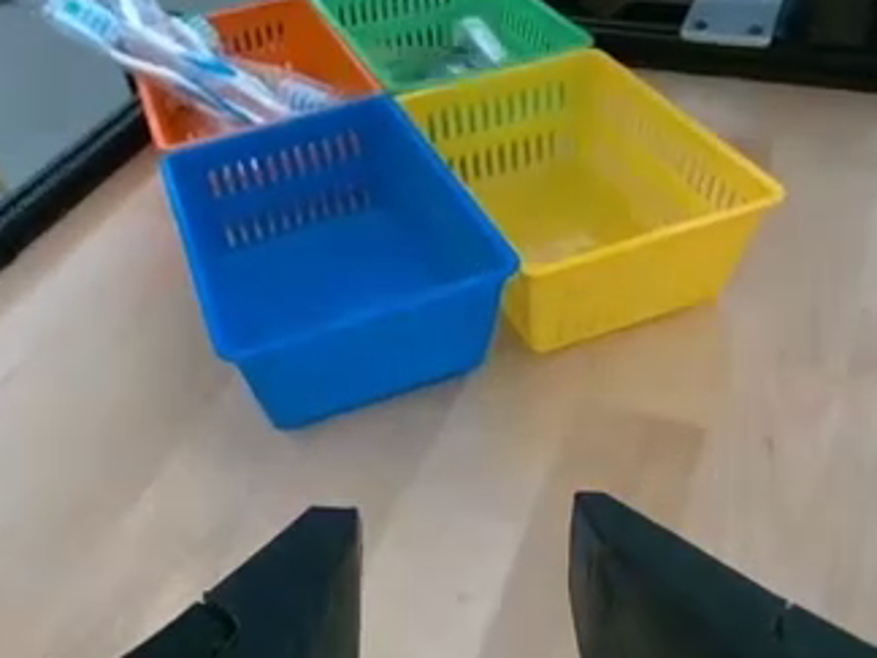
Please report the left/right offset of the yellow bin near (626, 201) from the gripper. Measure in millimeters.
110 millimeters to the right.
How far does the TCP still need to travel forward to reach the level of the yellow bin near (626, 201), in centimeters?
About 33.5 centimeters.
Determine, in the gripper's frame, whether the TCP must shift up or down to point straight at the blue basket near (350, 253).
Down.
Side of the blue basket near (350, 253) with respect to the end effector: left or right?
Left.
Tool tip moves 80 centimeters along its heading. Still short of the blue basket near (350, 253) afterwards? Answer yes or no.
No.
